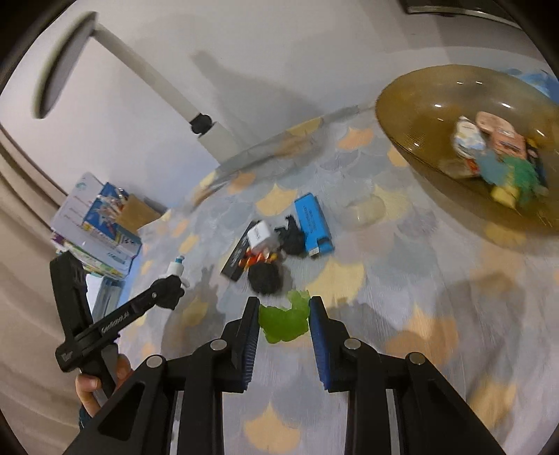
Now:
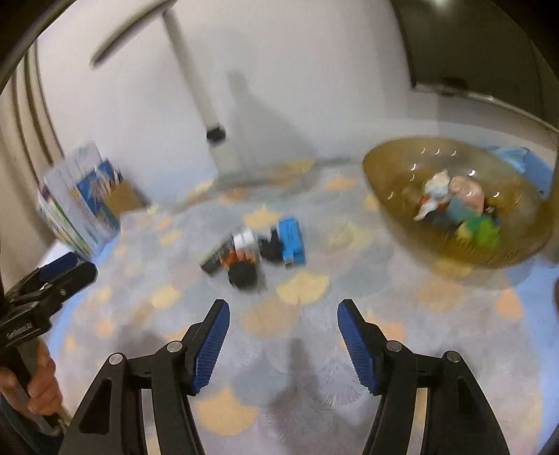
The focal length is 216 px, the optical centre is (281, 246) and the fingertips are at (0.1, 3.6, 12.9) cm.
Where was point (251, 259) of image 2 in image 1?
[270, 256]
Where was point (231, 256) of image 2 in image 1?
[248, 256]
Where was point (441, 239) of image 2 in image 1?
[485, 199]
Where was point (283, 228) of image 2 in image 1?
[300, 210]
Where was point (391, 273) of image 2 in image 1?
[436, 249]
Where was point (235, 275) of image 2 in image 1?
[256, 280]
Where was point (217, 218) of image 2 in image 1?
[229, 211]
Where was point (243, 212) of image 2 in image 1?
[254, 199]
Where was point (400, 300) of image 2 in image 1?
[451, 285]
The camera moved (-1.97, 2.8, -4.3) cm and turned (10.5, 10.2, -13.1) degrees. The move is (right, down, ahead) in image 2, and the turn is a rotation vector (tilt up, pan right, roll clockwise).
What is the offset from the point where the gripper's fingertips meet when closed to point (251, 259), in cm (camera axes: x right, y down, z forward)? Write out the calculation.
In image 1: (270, 256)
Lens distortion: small
Corrected for the turn = (270, 256) rotated by (-10.5, -10.2, 13.1) degrees = (223, 290)
Disparity in y = 290 − 259 = 31 px
Pixels from centre = 290 − 246 = 44 px
Depth = (focal length × move down − pixels from centre × move ahead) ÷ disparity = (216 × 2.8 − 44 × (-4.3)) ÷ 31 = (604.8 − (-189.2)) ÷ 31 = 794 ÷ 31 = 25.6 cm
Right of the camera ≈ -3.7 cm
Down from the camera ≈ 1.5 cm
From the fingertips = (right, down, depth) − fingertips = (-3.7, 1.5, 25.6) − (0.1, 3.6, 12.9) = (-3.8, -2.1, 12.7) cm
Between the fingers? no
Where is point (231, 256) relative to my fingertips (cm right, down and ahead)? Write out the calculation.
In image 1: (248, 256)
Lens distortion: small
Corrected for the turn = (248, 256) rotated by (-10.5, -10.2, 13.1) degrees = (200, 285)
Disparity in x = 200 − 231 = -31 px
Pixels from centre = 200 − 281 = -81 px
Depth = (focal length × move right − pixels from centre × move ahead) ÷ disparity = (216 × (-1.97) − (-81) × (-4.3)) ÷ (-31) = (-425.52 − 348.3) ÷ (-31) = -773.82 ÷ (-31) = 25.0 cm
Right of the camera ≈ -6.0 cm
Down from the camera ≈ 1.2 cm
From the fingertips = (right, down, depth) − fingertips = (-6.0, 1.2, 25.0) − (0.1, 3.6, 12.9) = (-6.1, -2.4, 12.1) cm
Between the fingers? no
